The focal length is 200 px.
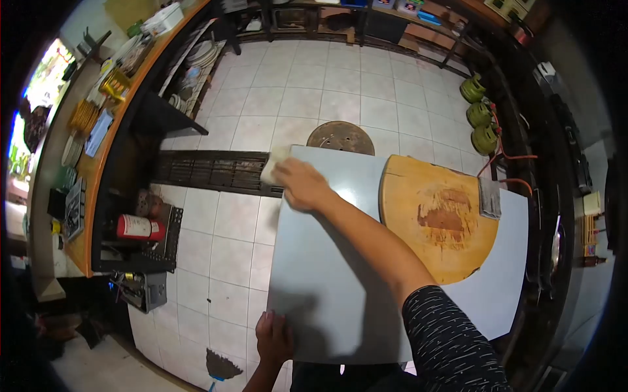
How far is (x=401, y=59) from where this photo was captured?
53.00 inches

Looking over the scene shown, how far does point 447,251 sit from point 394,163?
0.28m

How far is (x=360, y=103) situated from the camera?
129.4cm

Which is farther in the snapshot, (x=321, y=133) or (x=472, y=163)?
(x=472, y=163)

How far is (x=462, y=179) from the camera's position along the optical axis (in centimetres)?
45.7

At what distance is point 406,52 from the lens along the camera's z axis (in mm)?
1327

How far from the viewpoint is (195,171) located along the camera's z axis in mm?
1302

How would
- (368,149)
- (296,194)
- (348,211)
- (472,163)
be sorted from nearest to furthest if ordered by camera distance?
(348,211) → (296,194) → (368,149) → (472,163)

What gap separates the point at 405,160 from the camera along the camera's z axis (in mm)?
481

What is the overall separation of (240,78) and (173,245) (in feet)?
4.58

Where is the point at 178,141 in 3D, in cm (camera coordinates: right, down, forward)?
(-105.3, -49.1, 125.4)

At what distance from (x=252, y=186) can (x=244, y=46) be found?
4.579 ft

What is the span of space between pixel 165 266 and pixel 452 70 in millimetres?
3051

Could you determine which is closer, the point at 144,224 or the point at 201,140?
the point at 144,224

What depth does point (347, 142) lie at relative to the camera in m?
0.79

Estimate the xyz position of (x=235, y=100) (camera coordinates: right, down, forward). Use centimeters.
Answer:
(-59.3, -78.6, 130.3)

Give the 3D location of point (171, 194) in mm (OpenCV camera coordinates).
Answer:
(-1055, -75, 1218)

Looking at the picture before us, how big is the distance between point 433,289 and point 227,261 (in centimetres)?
117.1

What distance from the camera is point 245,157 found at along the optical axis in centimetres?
138.6

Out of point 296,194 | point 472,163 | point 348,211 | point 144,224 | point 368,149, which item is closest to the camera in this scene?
point 348,211

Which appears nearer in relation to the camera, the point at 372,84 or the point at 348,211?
the point at 348,211

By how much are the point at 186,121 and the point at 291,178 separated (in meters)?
1.18

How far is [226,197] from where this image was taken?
1.23 m
